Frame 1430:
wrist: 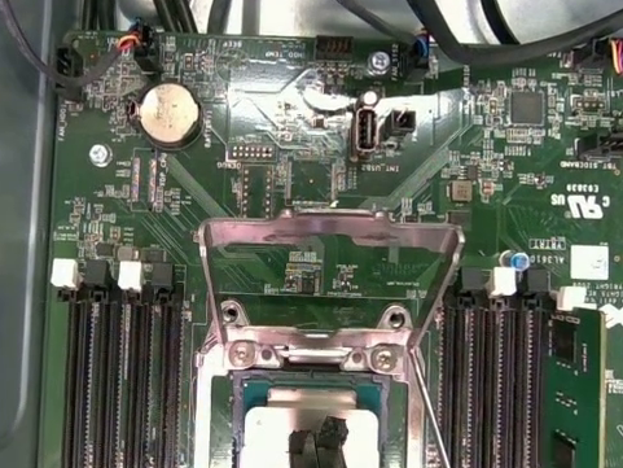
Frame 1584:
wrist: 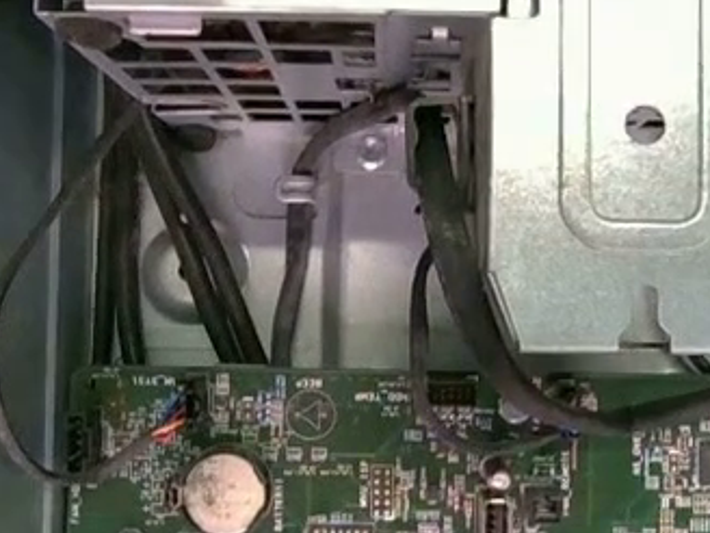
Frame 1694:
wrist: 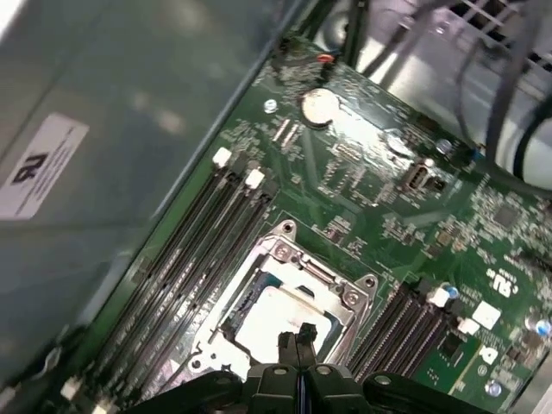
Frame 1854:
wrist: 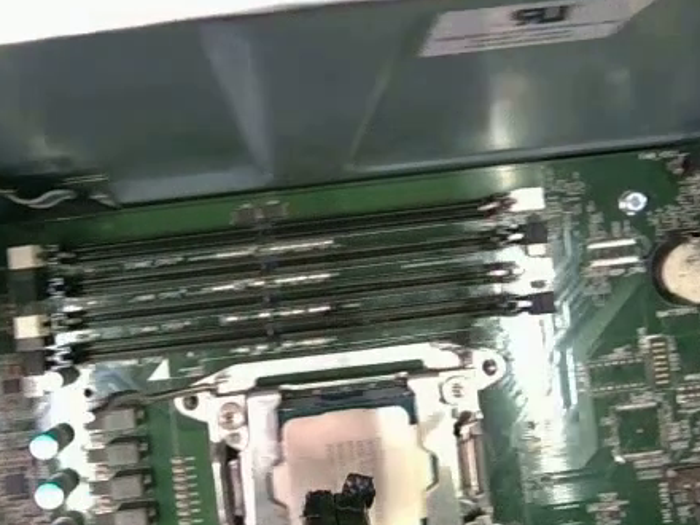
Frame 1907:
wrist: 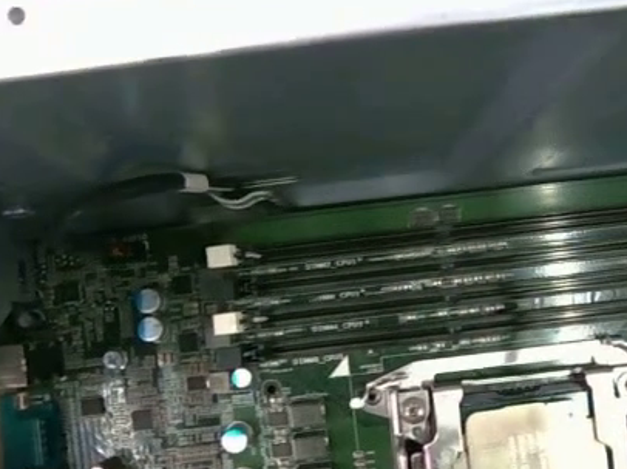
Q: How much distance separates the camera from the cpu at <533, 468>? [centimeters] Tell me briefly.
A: 18.6 cm, roughly.
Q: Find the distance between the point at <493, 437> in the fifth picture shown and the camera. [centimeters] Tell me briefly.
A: 18.8 cm from the camera.
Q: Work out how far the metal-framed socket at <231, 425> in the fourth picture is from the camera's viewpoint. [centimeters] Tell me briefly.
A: Roughly 19.2 cm.
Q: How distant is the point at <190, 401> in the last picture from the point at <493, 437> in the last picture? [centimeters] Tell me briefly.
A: Around 9.9 cm, point to point.
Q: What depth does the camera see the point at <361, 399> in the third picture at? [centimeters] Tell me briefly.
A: Estimated at 9.4 cm.
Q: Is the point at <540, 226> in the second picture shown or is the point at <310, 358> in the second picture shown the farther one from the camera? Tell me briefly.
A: The point at <310, 358> in the second picture shown.
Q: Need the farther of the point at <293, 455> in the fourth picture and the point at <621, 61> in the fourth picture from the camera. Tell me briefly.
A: The more distant is the point at <293, 455> in the fourth picture.
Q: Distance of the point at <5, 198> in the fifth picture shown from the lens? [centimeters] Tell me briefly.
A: The camera is 14.3 cm from the point at <5, 198> in the fifth picture shown.
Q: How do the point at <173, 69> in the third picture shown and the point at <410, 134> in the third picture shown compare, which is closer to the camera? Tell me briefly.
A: The point at <173, 69> in the third picture shown, by the look of it.
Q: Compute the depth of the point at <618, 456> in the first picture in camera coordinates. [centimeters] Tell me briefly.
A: I'd say 17.9 cm.
